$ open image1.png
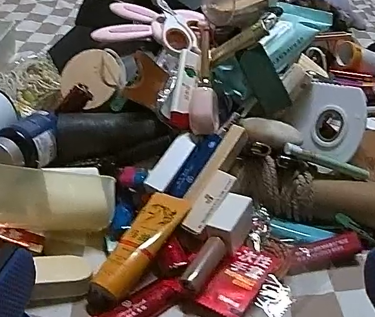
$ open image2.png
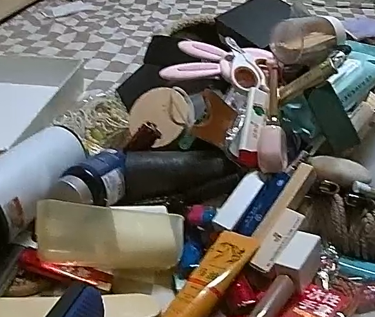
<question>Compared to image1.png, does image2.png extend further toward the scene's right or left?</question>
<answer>Left.</answer>
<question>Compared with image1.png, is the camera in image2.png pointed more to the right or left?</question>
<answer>Left.</answer>
